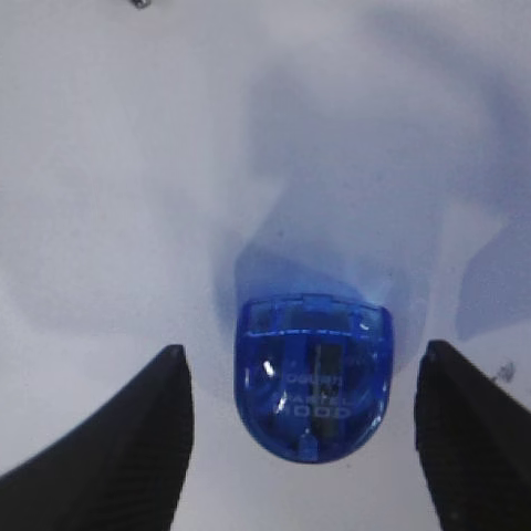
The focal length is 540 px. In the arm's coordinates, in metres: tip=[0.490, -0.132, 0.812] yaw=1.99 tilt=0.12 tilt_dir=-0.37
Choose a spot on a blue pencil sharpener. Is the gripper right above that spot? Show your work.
Blue pencil sharpener: pixel (313, 377)
Spot straight below the gripper: (300, 353)
Error right in the image ≈ 0.004 m
Error up in the image ≈ -0.005 m
Image right, in the arm's axes = (cos(yaw), sin(yaw)) = (cos(1.99), sin(1.99)) = (-0.407, 0.913)
Image up, in the arm's axes = (-sin(yaw), cos(yaw)) = (-0.913, -0.407)
Move = error right × image right + error up × image up = 0.004 × (-0.407, 0.913) + (-0.005) × (-0.913, -0.407) = (0.003, 0.006) m
Target = tip + move = (0.490, -0.132) + (0.003, 0.006) = (0.493, -0.126) m
Length of the move = √(0.003² + 0.006²) = 0.007 m
Lined up (within 0.02 m)? 0.007 < 0.02, so yes
